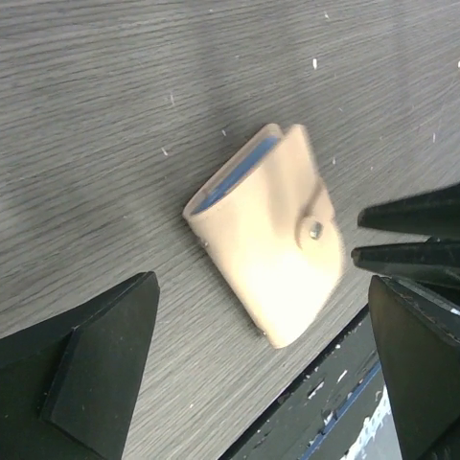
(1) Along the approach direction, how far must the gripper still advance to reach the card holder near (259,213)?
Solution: About 2.0 inches.
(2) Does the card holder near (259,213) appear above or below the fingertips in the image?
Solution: Above.
